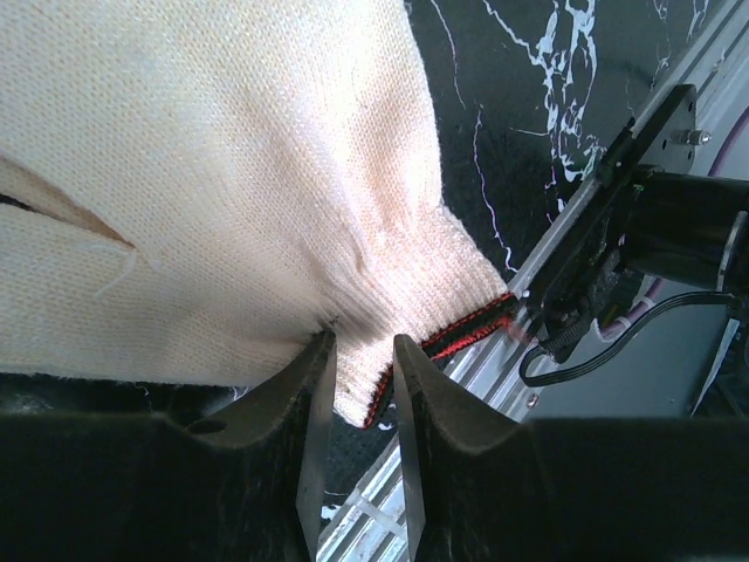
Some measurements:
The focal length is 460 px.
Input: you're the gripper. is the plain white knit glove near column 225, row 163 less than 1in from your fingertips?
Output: nope
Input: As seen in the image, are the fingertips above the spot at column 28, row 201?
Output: nope
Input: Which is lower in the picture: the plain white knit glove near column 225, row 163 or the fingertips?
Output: the fingertips
